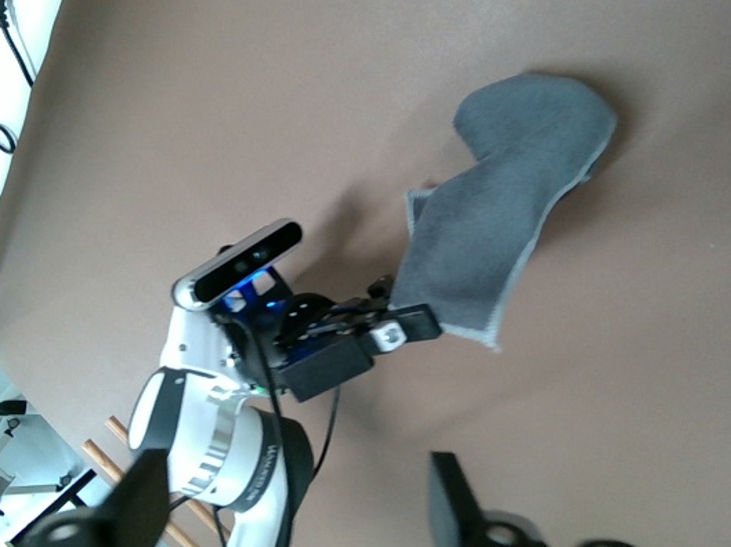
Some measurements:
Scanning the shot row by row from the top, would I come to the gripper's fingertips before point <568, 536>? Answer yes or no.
Yes.
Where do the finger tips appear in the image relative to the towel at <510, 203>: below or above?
The finger tips appear below the towel at <510, 203> in the image.
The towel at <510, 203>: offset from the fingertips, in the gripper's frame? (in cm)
The hand-frame displacement from the fingertips to the towel at <510, 203> is 12.1 centimetres right, 8.4 centimetres up and 18.5 centimetres forward.
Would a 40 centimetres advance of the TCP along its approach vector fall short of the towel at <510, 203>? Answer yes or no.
no
